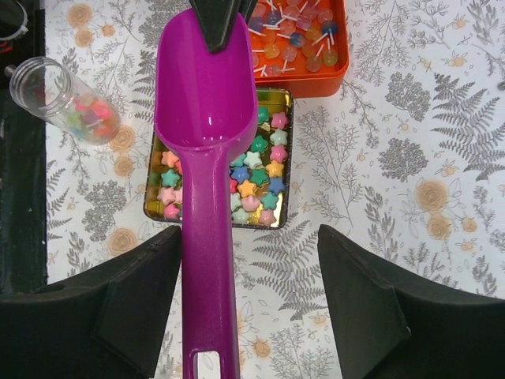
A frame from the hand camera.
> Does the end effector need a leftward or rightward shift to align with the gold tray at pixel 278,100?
right
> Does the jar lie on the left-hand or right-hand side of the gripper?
left
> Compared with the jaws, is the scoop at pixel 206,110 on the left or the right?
left
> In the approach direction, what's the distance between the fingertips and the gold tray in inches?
10.8 inches
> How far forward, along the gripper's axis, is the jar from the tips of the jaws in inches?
8.8 inches
